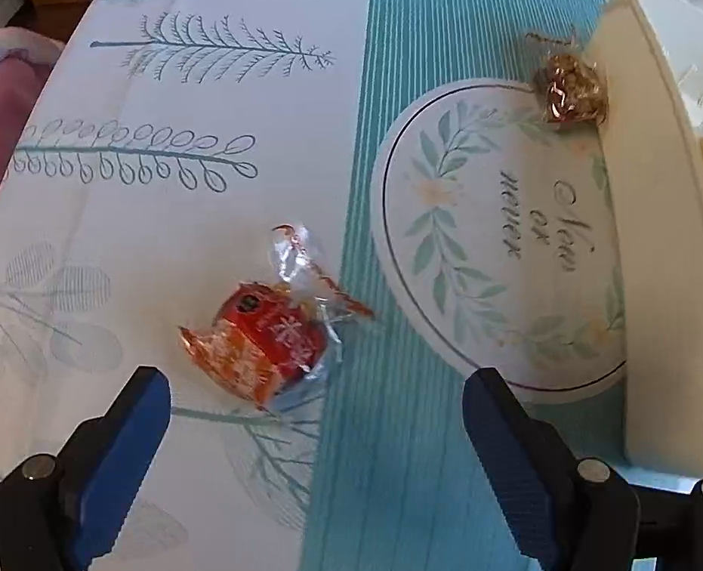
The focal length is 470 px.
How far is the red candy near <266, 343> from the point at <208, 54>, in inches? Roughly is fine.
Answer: Approximately 7 in.
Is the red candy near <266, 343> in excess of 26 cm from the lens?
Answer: no
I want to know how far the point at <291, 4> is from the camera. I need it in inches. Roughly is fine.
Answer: Somewhere near 11 in.
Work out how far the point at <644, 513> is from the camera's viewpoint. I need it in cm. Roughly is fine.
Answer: Close to 7 cm.
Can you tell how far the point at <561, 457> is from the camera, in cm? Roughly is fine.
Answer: It's about 8 cm away.
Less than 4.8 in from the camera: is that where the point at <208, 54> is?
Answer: no
